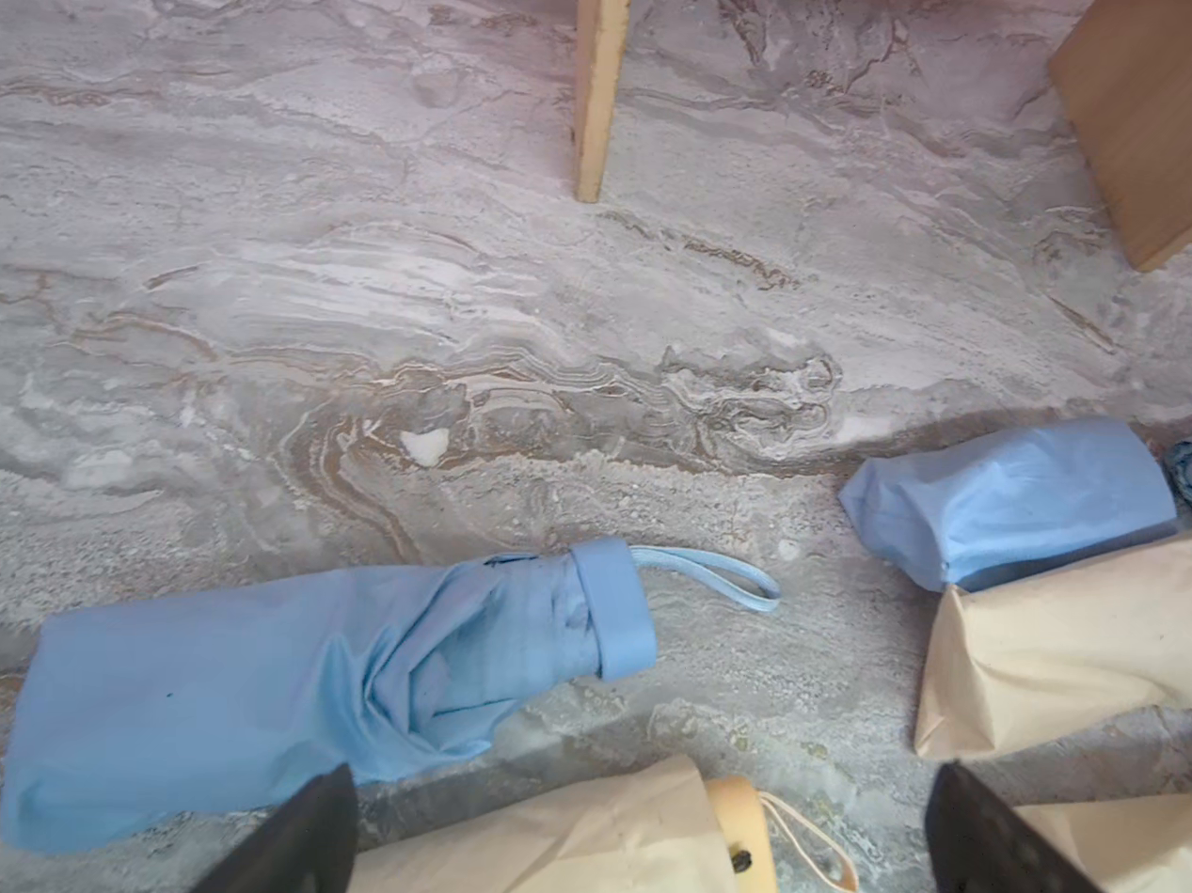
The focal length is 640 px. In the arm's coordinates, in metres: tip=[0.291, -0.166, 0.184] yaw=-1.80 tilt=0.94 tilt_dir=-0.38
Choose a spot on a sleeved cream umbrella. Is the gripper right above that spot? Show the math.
Sleeved cream umbrella: pixel (547, 892)
Going straight down, the gripper lands at: (551, 783)
Offset right in the picture ≈ -0.003 m
Offset up in the picture ≈ -0.027 m
Picture right, in the arm's axes = (cos(yaw), sin(yaw)) = (cos(-1.80), sin(-1.80)) = (-0.227, -0.974)
Picture up, in the arm's axes = (-sin(yaw), cos(yaw)) = (0.974, -0.227)
Move = offset right · picture right + offset up · picture up = -0.003 · (-0.227, -0.974) + (-0.027) · (0.974, -0.227) = (-0.026, 0.009) m
New position = tip + move = (0.291, -0.166) + (-0.026, 0.009) = (0.265, -0.157) m
Length of the move = √((-0.026)² + 0.009²) = 0.028 m
Lined up (within 0.02 m)? 0.028 ≥ 0.02, so no
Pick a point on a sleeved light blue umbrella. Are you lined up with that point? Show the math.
Sleeved light blue umbrella: pixel (291, 686)
Going straight down, the gripper lands at: (551, 783)
Offset right in the picture ≈ -0.086 m
Offset up in the picture ≈ 0.027 m
Picture right, in the arm's axes = (cos(yaw), sin(yaw)) = (cos(-1.80), sin(-1.80)) = (-0.227, -0.974)
Picture up, in the arm's axes = (-sin(yaw), cos(yaw)) = (0.974, -0.227)
Move = offset right · picture right + offset up · picture up = -0.086 · (-0.227, -0.974) + 0.027 · (0.974, -0.227) = (0.046, 0.078) m
New position = tip + move = (0.291, -0.166) + (0.046, 0.078) = (0.337, -0.088) m
Length of the move = √(0.046² + 0.078²) = 0.091 m
Lined up (within 0.02 m)? 0.091 ≥ 0.02, so no
